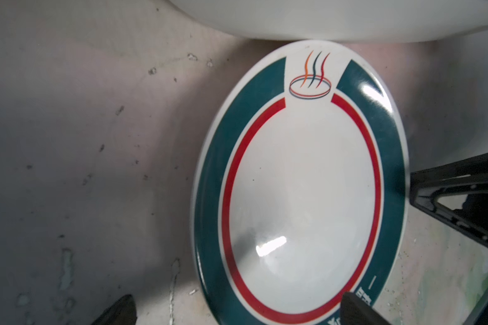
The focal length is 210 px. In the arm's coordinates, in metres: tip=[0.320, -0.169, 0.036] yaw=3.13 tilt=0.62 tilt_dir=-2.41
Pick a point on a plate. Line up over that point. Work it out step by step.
Plate: at (299, 202)
Spot straight below the gripper: (223, 288)
Offset right in the image ~ 0.057 m
Offset up in the image ~ 0.036 m
Image right, in the arm's axes = (cos(yaw), sin(yaw)) = (cos(3.13), sin(3.13)) = (-1.000, 0.012)
Image up, in the arm's axes = (-sin(yaw), cos(yaw)) = (-0.012, -1.000)
Move = offset right * image right + offset up * image up = 0.057 * (-1.000, 0.012) + 0.036 * (-0.012, -1.000) = (-0.057, -0.035) m
Goal = tip + move = (0.320, -0.169) + (-0.057, -0.035) = (0.263, -0.204) m
Distance to move = sqrt((-0.057)**2 + (-0.035)**2) = 0.067 m
Lined up before the move (within 0.02 m)? 0.067 >= 0.02, so no
